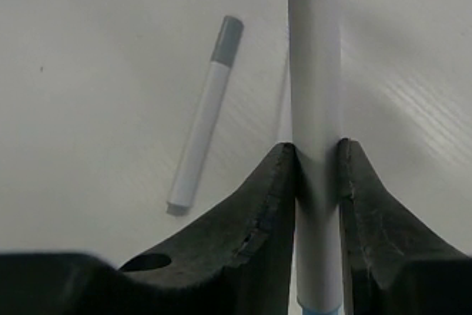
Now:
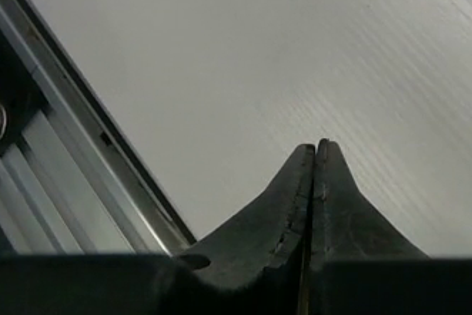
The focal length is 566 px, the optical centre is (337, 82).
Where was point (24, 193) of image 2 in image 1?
out of view
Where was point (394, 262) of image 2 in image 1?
on the gripper
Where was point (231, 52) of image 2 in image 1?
hidden
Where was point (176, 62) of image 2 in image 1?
hidden
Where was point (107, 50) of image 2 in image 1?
hidden
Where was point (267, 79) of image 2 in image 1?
out of view
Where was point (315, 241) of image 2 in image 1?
on the gripper
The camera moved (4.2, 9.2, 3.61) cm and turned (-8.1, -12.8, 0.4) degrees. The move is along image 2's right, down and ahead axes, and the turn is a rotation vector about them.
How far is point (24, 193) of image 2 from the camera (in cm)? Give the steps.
Same point in image 1: out of view, so can't triangulate
Estimated depth ≈ 34.7 cm
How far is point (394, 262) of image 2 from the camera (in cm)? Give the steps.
Same point in image 1: it moves with the camera, so can't triangulate
Estimated depth ≈ 3.4 cm
